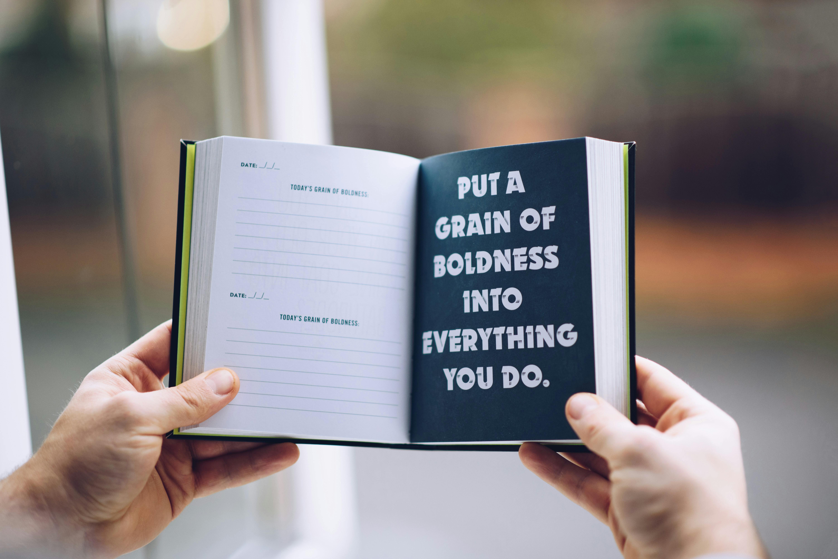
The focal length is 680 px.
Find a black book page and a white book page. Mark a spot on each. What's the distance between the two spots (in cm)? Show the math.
Black book page: at (514, 314), depth ≈ 33.0 cm
White book page: at (312, 290), depth ≈ 34.1 cm
Gap across the image ≈ 10.1 cm
Depth gap = 34.1 - 33.0 = 1.1 cm
Straight-line distance = sqrt(gap across the image^2 + depth gap^2) = sqrt(10.1^2 + 1.1^2) = 10.2 cm
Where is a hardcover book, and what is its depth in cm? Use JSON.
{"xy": [407, 290], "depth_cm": 35.4}
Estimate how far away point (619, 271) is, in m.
0.329
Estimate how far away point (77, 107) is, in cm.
46.4
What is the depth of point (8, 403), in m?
0.380
